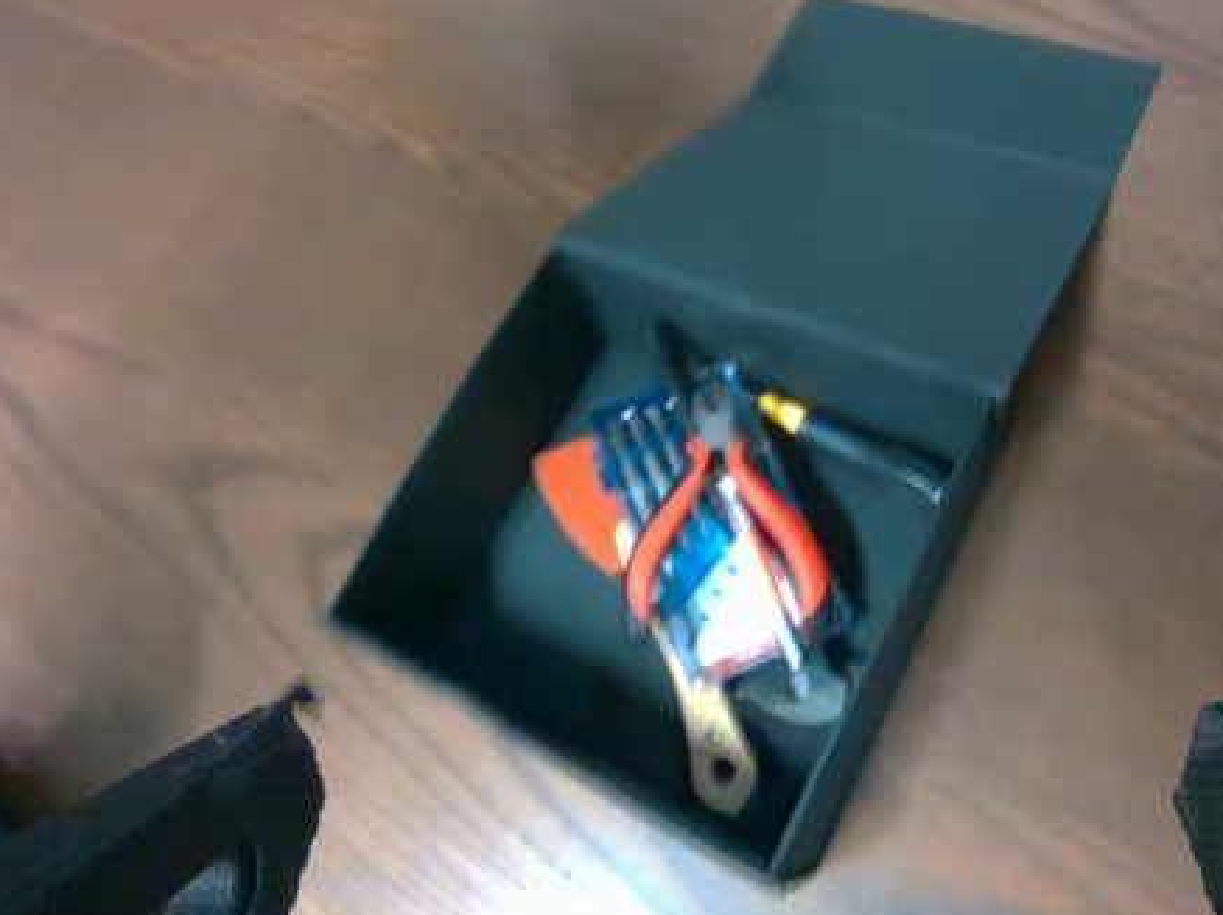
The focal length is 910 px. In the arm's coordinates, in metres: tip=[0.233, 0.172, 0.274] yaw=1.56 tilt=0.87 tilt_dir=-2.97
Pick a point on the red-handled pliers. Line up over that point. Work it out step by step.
Red-handled pliers: pixel (715, 440)
Going straight down, the gripper lands at: (892, 840)
Gap right in the picture ≈ -0.060 m
Gap up in the picture ≈ 0.147 m
Picture right, in the arm's axes = (cos(yaw), sin(yaw)) = (cos(1.56), sin(1.56)) = (0.011, 1.000)
Picture up, in the arm's axes = (-sin(yaw), cos(yaw)) = (-1.000, 0.011)
Move = gap right * picture right + gap up * picture up = -0.060 * (0.011, 1.000) + 0.147 * (-1.000, 0.011) = (-0.148, -0.058) m
Target = tip + move = (0.233, 0.172) + (-0.148, -0.058) = (0.085, 0.114) m
Length of the move = sqrt((-0.148)^2 + (-0.058)^2) = 0.159 m
Lined up before moving (within 0.02 m)? 0.159 >= 0.02, so no
